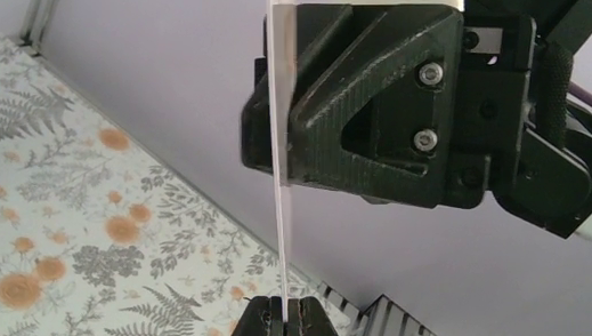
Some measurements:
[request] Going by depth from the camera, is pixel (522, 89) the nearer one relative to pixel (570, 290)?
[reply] Yes
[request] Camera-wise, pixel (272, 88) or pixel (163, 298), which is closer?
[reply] Pixel (272, 88)
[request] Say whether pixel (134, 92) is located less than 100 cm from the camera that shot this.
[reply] Yes
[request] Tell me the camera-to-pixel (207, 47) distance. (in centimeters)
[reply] 73.2 cm
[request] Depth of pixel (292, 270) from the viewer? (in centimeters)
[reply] 77.3 cm
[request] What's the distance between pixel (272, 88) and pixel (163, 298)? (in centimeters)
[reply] 50.7 cm
